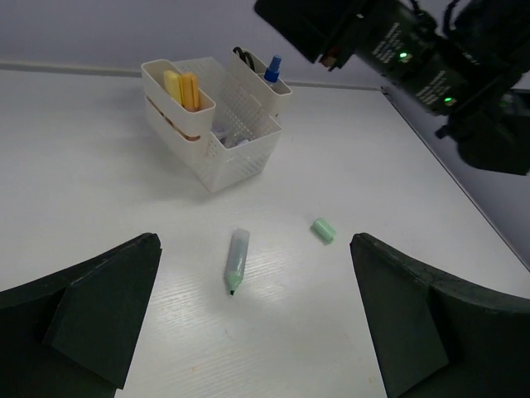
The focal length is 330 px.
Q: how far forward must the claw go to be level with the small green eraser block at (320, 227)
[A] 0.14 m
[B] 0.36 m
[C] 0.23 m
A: [C] 0.23 m
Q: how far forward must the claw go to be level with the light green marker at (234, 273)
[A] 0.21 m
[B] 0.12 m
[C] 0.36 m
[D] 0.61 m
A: [B] 0.12 m
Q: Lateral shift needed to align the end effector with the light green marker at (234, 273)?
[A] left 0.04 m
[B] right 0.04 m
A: [A] left 0.04 m
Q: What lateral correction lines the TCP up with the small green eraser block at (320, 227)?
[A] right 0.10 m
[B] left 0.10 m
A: [A] right 0.10 m
